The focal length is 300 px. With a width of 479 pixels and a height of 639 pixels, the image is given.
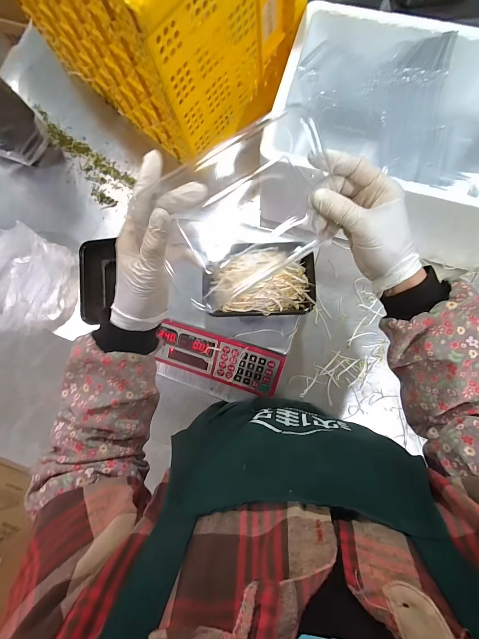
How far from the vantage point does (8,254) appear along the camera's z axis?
0.70 meters

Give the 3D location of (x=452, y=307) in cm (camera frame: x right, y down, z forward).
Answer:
(19.5, -1.0, 27.4)

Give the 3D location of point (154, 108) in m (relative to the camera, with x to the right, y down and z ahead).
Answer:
(-0.160, -0.395, 0.578)

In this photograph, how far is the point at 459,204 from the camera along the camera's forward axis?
0.47m

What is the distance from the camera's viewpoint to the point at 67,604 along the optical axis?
0.595ft

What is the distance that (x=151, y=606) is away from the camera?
0.19 metres

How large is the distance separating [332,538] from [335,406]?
0.40 meters

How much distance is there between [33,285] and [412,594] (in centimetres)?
72.8

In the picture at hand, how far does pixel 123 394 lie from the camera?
307mm

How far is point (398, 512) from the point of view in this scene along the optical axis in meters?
0.24

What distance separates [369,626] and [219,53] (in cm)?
73.2

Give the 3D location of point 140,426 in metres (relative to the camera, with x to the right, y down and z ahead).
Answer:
(-0.114, 0.125, 0.338)

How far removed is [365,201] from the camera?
29.0 cm

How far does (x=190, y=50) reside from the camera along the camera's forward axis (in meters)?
0.48

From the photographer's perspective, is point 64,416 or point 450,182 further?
point 450,182

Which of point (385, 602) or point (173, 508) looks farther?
point (173, 508)

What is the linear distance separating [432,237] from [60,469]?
0.69m

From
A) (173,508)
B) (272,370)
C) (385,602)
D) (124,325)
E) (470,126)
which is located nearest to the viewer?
(385,602)

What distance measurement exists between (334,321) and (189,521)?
19.36 inches

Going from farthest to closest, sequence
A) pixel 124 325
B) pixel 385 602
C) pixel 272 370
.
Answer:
pixel 272 370
pixel 124 325
pixel 385 602

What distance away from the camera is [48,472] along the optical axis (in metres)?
0.30

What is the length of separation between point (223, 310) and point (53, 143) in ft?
2.17

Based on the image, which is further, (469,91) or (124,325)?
(469,91)
